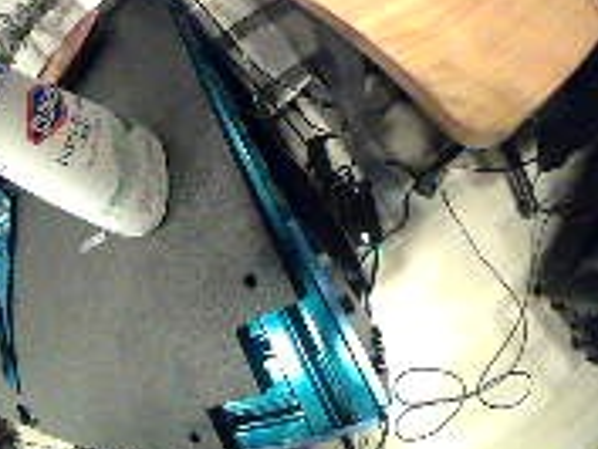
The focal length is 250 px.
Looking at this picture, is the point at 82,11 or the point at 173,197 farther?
the point at 82,11

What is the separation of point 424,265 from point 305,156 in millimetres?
637

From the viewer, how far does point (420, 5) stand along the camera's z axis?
169 millimetres

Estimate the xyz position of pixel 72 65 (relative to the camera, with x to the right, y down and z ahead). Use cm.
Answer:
(-39.4, -27.3, 27.8)

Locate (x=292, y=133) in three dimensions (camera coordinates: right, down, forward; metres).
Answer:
(-0.023, -0.411, 1.104)

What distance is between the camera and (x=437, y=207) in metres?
0.912

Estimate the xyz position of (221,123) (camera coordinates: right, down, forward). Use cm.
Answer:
(-6.4, -8.5, 19.4)

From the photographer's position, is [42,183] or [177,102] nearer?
[42,183]

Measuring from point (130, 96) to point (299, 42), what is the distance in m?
0.919

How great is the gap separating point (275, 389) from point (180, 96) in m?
0.258

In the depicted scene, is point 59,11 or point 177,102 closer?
point 177,102

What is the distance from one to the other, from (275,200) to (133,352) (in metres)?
0.173

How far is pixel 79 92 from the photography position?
0.292 meters

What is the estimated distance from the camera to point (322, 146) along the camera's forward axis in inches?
38.70

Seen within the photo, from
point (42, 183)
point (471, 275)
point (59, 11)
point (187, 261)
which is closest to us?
point (42, 183)

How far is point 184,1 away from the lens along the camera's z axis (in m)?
0.528

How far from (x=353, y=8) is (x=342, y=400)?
314mm

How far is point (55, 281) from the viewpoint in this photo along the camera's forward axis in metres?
0.220

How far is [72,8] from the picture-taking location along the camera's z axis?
1.138 feet

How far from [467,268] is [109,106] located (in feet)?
3.613

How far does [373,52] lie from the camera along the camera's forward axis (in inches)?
7.39

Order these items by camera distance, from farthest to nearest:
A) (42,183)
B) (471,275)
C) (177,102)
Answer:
(471,275)
(177,102)
(42,183)

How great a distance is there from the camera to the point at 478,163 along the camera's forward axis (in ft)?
2.852
